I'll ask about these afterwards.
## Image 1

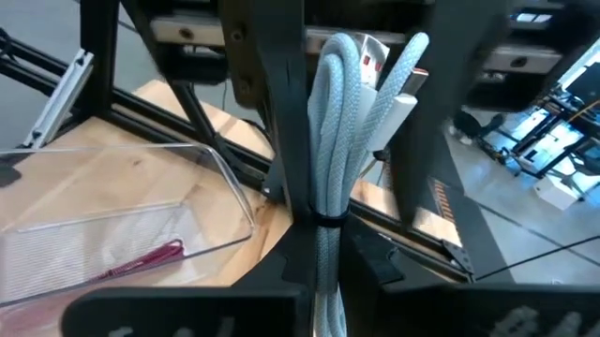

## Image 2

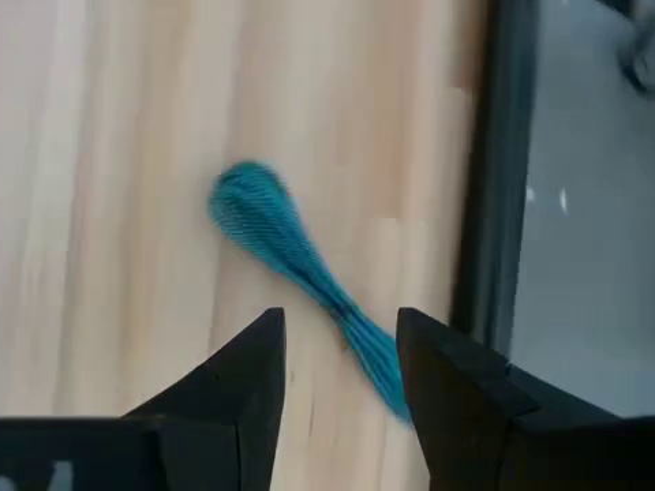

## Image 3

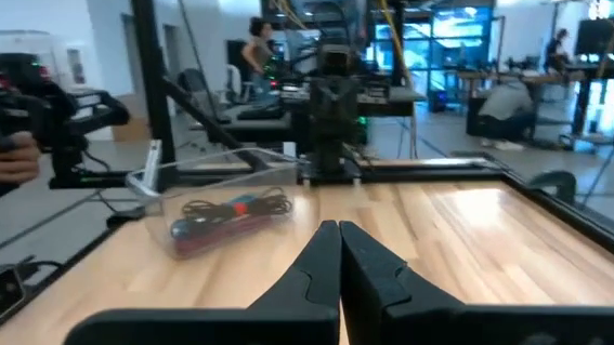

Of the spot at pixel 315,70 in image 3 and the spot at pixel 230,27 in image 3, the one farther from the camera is the spot at pixel 230,27 in image 3.
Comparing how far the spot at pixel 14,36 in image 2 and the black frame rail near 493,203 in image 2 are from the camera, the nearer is the spot at pixel 14,36 in image 2.
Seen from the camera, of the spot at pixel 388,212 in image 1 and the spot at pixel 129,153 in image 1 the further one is the spot at pixel 388,212 in image 1.
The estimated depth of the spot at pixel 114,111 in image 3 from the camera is 0.84 m.
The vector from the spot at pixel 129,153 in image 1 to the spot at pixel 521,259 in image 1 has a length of 2.96 m.
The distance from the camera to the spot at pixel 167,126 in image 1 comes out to 0.54 m.
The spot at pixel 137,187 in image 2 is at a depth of 0.17 m.
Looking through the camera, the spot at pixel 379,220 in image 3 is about 0.58 m away.
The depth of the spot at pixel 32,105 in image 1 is 0.46 m.
